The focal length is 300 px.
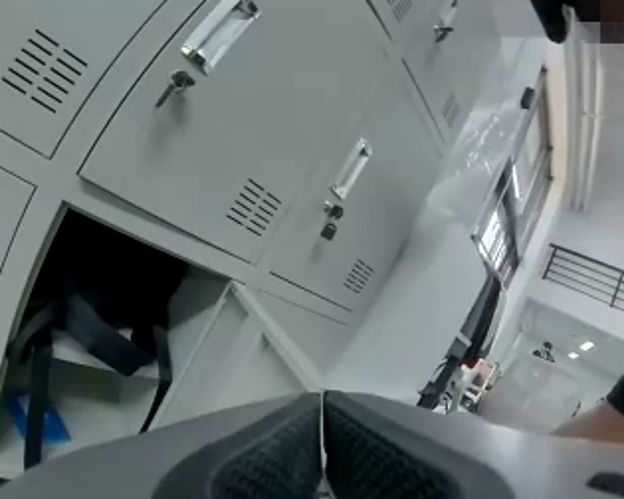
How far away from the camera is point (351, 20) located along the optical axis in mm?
393

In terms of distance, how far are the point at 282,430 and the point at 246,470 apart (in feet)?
0.057

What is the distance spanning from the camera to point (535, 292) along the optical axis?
16.052 feet

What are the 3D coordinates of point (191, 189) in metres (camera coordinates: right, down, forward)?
(-0.145, -0.073, 0.342)

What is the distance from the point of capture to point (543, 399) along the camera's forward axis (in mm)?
1200

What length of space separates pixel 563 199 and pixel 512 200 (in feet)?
9.465

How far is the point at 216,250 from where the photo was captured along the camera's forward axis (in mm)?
394

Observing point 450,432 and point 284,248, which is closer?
point 450,432

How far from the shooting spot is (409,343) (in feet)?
2.575

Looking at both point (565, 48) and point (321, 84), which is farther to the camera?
point (565, 48)

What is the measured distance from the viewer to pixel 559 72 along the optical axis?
9.611 ft

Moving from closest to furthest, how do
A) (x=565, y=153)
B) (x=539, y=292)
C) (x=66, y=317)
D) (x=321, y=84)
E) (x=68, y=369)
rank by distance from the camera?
(x=66, y=317) → (x=321, y=84) → (x=68, y=369) → (x=565, y=153) → (x=539, y=292)

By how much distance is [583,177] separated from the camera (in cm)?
414.1

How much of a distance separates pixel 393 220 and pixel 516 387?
1.413 m

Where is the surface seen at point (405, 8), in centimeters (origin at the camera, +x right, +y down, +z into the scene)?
(16.7, -44.2, 44.6)

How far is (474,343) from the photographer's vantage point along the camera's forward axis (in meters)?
2.020

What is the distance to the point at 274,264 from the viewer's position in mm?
462

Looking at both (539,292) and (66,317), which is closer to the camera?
(66,317)

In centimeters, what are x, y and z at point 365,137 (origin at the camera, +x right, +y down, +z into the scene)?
(9.1, -19.4, 49.3)

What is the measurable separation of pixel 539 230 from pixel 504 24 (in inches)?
179.23

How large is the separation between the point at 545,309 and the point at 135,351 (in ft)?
21.152

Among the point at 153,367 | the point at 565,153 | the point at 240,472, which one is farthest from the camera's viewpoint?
the point at 565,153

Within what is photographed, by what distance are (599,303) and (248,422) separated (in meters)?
6.712
